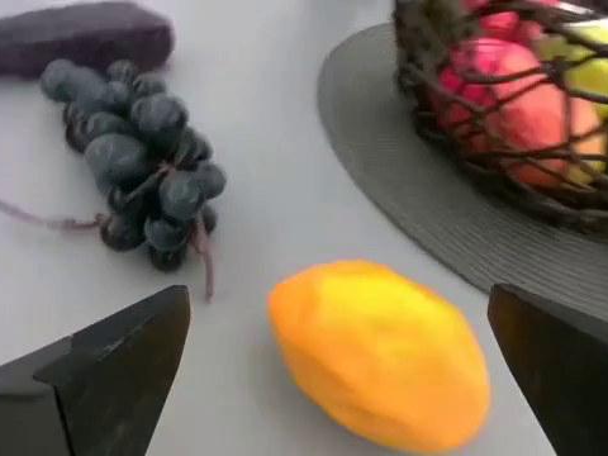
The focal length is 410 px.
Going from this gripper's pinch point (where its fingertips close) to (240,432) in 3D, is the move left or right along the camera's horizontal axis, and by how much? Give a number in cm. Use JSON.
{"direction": "left", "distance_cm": 3.1}

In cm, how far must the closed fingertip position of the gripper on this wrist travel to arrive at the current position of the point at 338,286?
2.1

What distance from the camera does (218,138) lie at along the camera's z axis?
9.48 inches

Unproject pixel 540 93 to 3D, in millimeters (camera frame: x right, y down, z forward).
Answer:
(102, -58, 177)

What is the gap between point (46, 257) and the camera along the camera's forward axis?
0.168m

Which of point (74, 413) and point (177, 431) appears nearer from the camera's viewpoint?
point (74, 413)

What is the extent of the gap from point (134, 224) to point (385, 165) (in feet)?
0.512

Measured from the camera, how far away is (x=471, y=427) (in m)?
0.128

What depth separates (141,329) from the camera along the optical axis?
8.0 cm

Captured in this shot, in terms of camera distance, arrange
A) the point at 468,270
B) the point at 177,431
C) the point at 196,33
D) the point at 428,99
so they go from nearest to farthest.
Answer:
1. the point at 177,431
2. the point at 468,270
3. the point at 428,99
4. the point at 196,33

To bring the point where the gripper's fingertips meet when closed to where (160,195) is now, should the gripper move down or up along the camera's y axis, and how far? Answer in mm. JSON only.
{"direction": "up", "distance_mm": 31}

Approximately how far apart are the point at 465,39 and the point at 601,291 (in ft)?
0.501

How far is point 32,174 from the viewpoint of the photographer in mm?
194

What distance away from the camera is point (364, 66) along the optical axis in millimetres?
332

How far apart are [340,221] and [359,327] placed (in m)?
0.101

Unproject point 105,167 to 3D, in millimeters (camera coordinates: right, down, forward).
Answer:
(-66, -20, 136)

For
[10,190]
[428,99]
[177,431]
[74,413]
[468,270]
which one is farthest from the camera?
[428,99]

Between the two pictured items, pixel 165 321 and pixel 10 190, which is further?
pixel 10 190

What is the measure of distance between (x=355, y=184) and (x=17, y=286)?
0.565ft

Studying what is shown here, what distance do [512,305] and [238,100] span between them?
221 millimetres

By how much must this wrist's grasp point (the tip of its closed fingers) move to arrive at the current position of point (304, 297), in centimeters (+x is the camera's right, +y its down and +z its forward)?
(-0.9, 0.3, 2.2)

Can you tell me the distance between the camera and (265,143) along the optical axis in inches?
9.71

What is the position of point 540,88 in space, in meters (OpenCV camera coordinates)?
(0.101, -0.060, 0.176)

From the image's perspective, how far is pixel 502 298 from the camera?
0.334ft

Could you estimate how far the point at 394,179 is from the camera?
9.77 inches

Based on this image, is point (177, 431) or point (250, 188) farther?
point (250, 188)
